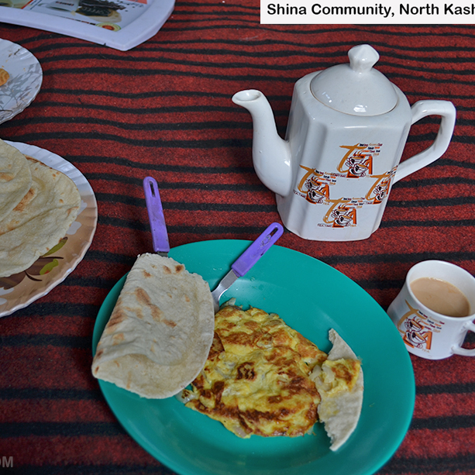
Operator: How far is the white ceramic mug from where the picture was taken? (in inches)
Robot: 18.3 inches
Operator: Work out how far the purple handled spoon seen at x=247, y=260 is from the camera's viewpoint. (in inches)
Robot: 20.5 inches
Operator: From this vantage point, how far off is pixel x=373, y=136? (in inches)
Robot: 19.5 inches
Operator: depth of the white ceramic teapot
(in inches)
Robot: 19.9 inches
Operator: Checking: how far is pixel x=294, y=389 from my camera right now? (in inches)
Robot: 17.9 inches
